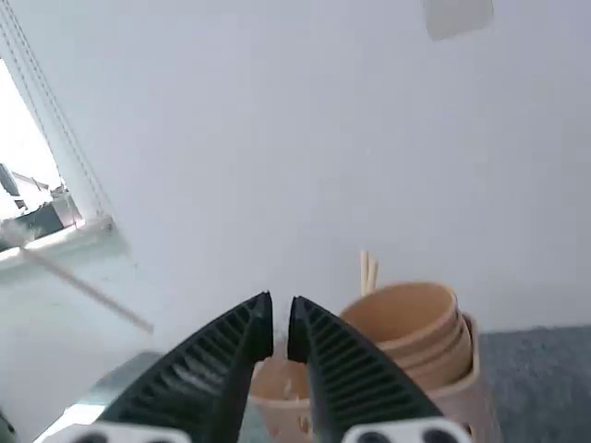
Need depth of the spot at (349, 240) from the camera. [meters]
It's 0.554 meters away.
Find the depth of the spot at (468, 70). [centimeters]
43.1 centimeters, roughly.
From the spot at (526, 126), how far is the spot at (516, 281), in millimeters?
I'd say 184 millimeters.
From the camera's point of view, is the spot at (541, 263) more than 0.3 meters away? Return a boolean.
True
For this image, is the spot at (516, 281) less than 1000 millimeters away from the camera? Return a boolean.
True
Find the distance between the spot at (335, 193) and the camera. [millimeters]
535 millimeters or so.
